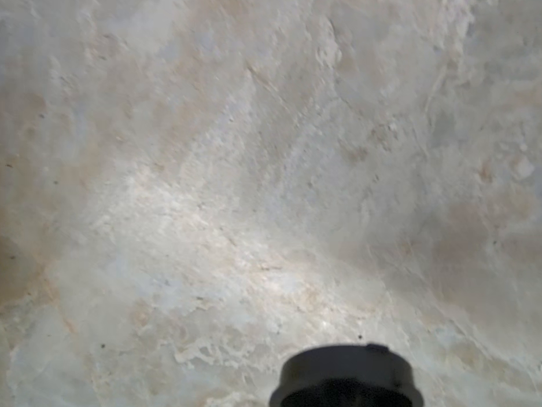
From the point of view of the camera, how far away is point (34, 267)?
178 millimetres

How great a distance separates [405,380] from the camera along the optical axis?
0.084m

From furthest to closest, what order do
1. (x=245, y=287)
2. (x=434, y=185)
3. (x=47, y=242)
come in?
(x=47, y=242) > (x=245, y=287) > (x=434, y=185)

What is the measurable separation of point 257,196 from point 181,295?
0.158ft

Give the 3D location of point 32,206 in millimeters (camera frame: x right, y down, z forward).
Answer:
(-89, 0, 172)

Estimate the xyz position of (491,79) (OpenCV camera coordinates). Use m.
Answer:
(0.070, -0.037, 0.112)

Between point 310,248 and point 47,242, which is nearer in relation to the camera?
point 310,248

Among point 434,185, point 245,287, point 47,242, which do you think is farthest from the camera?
point 47,242

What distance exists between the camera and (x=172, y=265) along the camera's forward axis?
160mm

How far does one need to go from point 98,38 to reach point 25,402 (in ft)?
0.475

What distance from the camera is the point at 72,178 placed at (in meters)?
0.165

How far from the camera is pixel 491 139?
0.378ft

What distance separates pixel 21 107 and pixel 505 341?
0.194m

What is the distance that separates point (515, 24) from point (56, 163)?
0.169 m

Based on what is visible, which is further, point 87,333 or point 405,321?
point 87,333

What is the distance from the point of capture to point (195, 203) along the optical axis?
15.2 centimetres

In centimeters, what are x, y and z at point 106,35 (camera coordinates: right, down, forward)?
(-5.6, -5.6, 14.9)

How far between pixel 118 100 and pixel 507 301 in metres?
0.153

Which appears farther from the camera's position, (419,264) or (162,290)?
(162,290)

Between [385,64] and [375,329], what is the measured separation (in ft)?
0.288

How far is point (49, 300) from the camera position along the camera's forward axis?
0.587ft

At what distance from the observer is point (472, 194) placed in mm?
120

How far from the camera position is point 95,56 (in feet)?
0.498
